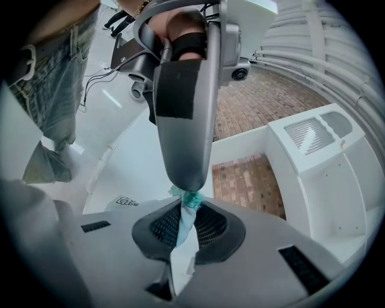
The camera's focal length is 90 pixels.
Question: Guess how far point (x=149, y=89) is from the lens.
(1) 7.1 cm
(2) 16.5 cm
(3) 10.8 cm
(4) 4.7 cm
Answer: 3

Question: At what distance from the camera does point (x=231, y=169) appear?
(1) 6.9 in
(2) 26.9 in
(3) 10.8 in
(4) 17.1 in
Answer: 2

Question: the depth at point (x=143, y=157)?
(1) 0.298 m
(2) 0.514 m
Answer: 1

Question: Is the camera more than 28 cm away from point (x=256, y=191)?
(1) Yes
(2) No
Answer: 1

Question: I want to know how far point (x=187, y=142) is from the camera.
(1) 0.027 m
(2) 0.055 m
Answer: 2

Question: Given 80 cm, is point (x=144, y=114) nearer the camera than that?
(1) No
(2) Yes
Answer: 2

